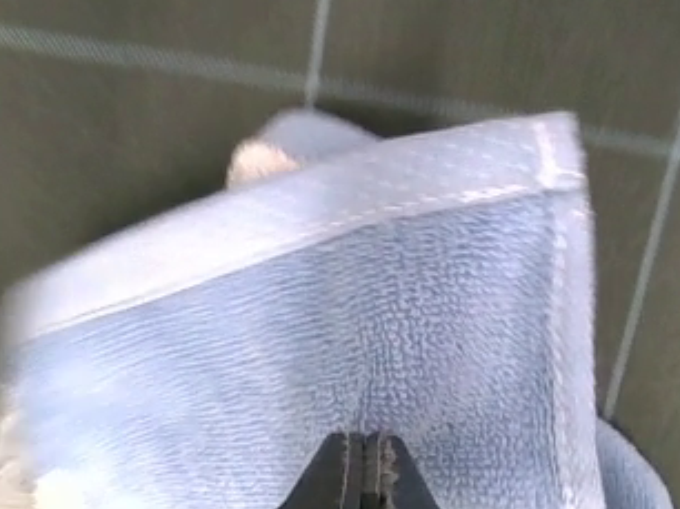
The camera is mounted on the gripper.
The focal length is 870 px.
camera depth of the spot at (x=138, y=105): 0.261 metres
distance from camera to the spot at (x=670, y=270): 0.248 metres
camera range to the spot at (x=112, y=92): 0.262 metres
